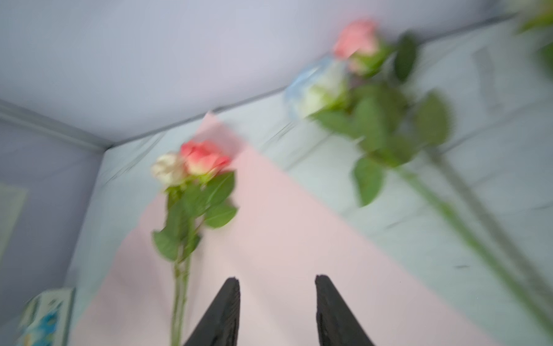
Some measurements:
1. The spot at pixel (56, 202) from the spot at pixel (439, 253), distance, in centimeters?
Looks like 80.6cm.
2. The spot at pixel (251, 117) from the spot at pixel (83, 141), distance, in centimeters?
Looks like 56.8cm.
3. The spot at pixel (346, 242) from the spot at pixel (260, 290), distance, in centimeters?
Looks like 11.6cm.
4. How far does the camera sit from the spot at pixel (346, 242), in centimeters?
21.7cm or so.
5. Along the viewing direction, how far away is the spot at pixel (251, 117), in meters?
0.336m, roughly.
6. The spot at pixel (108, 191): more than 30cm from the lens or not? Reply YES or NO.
YES
